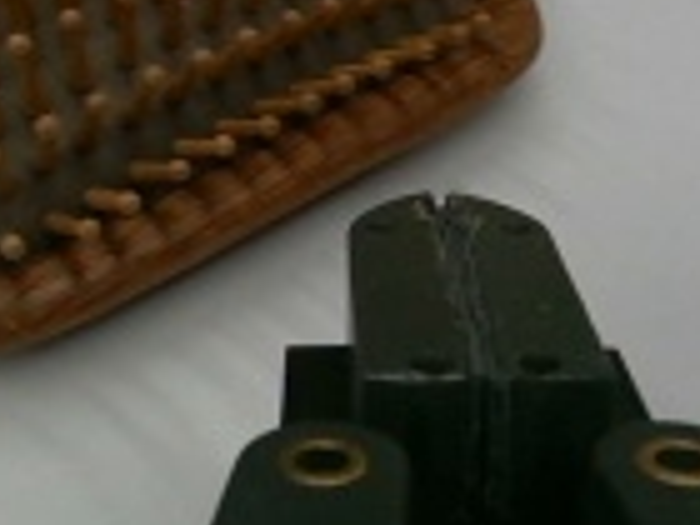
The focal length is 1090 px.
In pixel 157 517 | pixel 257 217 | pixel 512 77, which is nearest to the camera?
pixel 157 517

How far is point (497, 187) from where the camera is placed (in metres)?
0.19

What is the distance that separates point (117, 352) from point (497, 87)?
80mm

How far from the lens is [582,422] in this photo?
3.00 inches

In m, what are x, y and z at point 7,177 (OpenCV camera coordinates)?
(-0.049, -0.012, 0.155)

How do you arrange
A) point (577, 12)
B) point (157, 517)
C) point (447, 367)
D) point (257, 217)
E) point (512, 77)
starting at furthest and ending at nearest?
point (577, 12), point (512, 77), point (257, 217), point (157, 517), point (447, 367)

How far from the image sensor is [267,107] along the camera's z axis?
0.17m

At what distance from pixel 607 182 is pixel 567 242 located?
0.02 m

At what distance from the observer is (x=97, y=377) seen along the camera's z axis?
0.531ft

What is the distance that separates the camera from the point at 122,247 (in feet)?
0.52

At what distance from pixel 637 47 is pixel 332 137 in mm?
80

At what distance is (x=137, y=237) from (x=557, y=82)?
3.70 inches

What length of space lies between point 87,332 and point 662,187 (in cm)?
10.4

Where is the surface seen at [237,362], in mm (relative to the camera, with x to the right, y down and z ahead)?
(-17, 15, 165)

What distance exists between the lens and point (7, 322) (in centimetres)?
15.2

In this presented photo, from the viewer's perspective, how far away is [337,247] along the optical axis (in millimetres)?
182

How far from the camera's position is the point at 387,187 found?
191mm

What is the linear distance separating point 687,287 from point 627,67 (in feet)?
0.18

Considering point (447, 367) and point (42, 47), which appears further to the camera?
point (42, 47)

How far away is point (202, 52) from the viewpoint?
0.558 ft

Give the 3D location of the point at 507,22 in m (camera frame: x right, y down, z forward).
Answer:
(0.028, -0.043, 0.195)

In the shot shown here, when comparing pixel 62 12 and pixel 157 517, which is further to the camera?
pixel 62 12

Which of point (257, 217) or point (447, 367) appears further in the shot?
point (257, 217)
